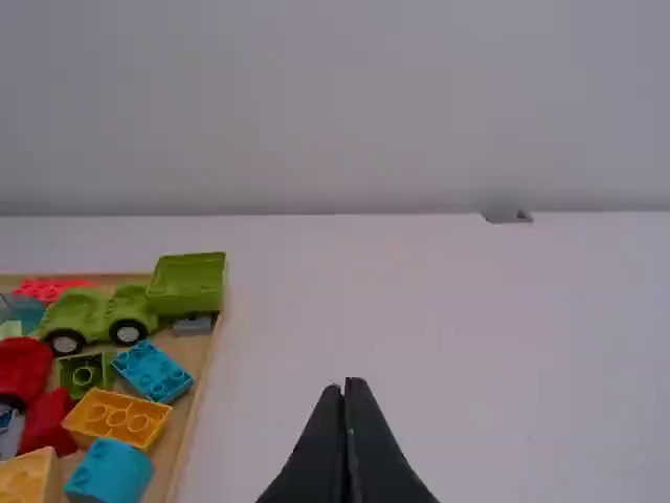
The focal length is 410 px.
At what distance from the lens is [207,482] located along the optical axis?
260 mm

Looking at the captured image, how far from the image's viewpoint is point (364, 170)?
56.8cm

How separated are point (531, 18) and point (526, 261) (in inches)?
11.43

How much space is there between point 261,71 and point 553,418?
469 mm

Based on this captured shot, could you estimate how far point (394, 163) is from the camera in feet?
1.86

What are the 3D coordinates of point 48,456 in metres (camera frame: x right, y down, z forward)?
(-0.180, 0.122, 0.246)

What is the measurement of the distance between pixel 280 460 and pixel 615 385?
10.63 inches

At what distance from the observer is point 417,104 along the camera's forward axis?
1.725 feet

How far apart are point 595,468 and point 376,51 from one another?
0.46 m

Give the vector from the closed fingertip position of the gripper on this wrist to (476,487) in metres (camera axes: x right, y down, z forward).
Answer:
(0.085, 0.114, 0.165)

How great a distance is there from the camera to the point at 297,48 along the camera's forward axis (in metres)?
0.48

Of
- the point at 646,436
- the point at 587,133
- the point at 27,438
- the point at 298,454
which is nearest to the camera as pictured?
the point at 298,454

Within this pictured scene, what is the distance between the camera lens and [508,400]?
1.032 ft

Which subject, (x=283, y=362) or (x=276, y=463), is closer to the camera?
(x=276, y=463)

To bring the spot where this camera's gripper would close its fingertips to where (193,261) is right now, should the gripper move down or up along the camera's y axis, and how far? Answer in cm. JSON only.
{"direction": "up", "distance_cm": 2.9}

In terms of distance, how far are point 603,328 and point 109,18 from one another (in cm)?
61.0

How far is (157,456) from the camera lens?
10.60 inches

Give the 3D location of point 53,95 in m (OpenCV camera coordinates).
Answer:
(-0.351, -0.193, 0.490)

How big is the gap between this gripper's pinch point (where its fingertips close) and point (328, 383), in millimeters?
243

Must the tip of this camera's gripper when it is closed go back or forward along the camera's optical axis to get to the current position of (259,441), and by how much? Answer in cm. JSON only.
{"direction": "forward", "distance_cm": 19.0}

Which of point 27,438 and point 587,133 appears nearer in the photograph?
point 27,438

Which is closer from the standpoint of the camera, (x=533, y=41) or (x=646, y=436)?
(x=646, y=436)

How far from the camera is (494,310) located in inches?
15.83

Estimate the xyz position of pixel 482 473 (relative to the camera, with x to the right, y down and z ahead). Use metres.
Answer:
(0.091, 0.143, 0.267)

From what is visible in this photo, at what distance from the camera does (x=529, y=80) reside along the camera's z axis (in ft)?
1.70

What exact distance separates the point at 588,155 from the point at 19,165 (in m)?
0.78

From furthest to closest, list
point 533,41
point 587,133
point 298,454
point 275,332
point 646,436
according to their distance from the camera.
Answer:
point 587,133 > point 533,41 > point 275,332 > point 646,436 > point 298,454
